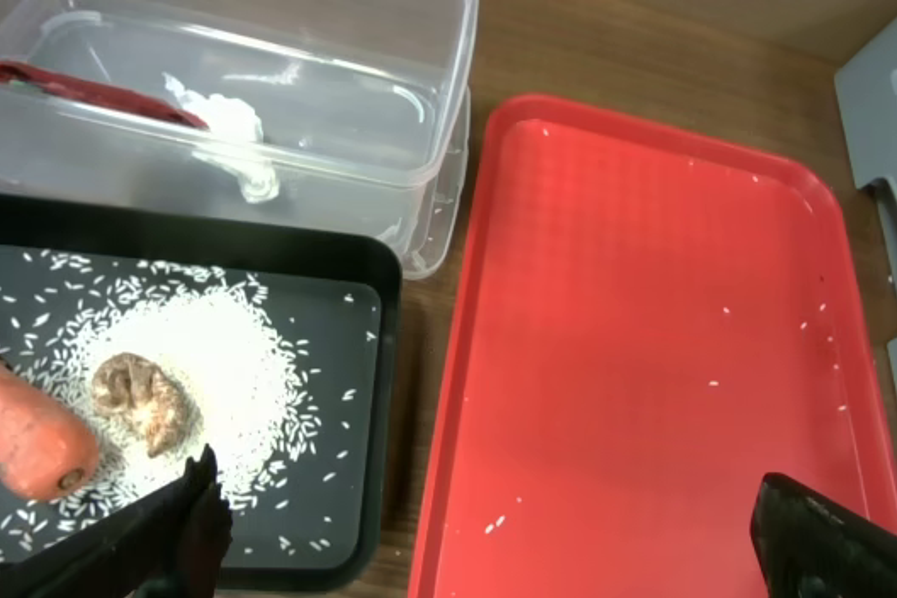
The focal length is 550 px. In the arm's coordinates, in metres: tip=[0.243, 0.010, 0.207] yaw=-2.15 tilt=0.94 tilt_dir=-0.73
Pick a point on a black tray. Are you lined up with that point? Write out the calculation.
Black tray: at (332, 265)
Going straight down, the gripper lands at: (405, 555)
Offset right in the picture ≈ -0.056 m
Offset up in the picture ≈ 0.159 m
Picture right, in the arm's axes = (cos(yaw), sin(yaw)) = (cos(-2.15), sin(-2.15)) = (-0.547, -0.837)
Picture up, in the arm's axes = (-sin(yaw), cos(yaw)) = (0.837, -0.547)
Move = offset right × picture right + offset up × picture up = -0.056 × (-0.547, -0.837) + 0.159 × (0.837, -0.547) = (0.164, -0.040) m
Target = tip + move = (0.243, 0.010) + (0.164, -0.040) = (0.407, -0.030) m
Length of the move = √(0.164² + (-0.040)²) = 0.169 m
Lined up (within 0.02 m)? 0.169 ≥ 0.02, so no
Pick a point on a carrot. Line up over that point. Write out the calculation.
Carrot: at (38, 442)
Going straight down, the gripper lands at: (405, 555)
Offset right in the picture ≈ -0.167 m
Offset up in the picture ≈ 0.041 m
Picture right, in the arm's axes = (cos(yaw), sin(yaw)) = (cos(-2.15), sin(-2.15)) = (-0.547, -0.837)
Picture up, in the arm's axes = (-sin(yaw), cos(yaw)) = (0.837, -0.547)
Move = offset right × picture right + offset up × picture up = -0.167 × (-0.547, -0.837) + 0.041 × (0.837, -0.547) = (0.126, 0.117) m
Target = tip + move = (0.243, 0.010) + (0.126, 0.117) = (0.369, 0.127) m
Length of the move = √(0.126² + 0.117²) = 0.172 m
Lined up already (within 0.02 m)? 0.172 ≥ 0.02, so no
